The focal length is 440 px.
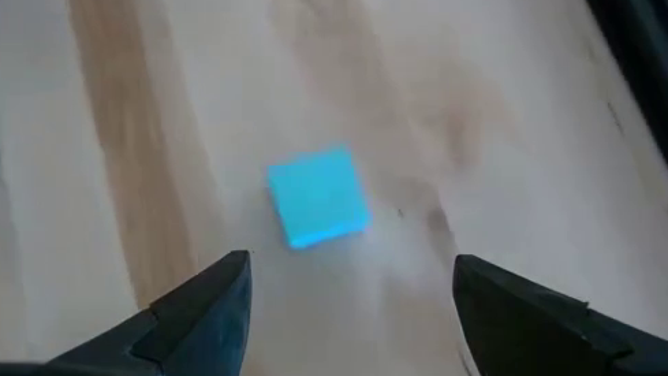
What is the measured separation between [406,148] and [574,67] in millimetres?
83

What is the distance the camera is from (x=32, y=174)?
192 millimetres

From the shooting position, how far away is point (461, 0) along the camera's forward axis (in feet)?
0.679

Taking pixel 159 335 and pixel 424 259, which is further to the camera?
pixel 424 259

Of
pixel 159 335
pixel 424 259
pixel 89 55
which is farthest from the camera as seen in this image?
pixel 89 55

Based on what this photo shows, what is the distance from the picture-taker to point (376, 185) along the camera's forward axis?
0.189 metres

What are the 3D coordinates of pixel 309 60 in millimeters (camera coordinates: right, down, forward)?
(-11, -58, 202)

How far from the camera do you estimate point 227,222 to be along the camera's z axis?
0.186 meters

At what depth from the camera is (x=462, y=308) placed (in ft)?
0.338

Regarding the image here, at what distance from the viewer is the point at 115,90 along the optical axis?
0.200 meters

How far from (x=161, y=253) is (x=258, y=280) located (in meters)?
0.043

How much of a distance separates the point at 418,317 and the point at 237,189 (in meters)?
0.092

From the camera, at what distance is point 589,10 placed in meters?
0.205

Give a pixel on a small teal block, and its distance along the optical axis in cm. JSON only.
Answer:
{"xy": [317, 198], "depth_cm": 16.3}

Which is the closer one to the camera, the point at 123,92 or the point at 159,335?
the point at 159,335

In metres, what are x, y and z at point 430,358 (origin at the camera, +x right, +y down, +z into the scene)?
(0.038, 0.067, 0.174)

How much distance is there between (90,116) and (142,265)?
0.241ft

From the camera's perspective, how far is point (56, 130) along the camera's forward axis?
196mm
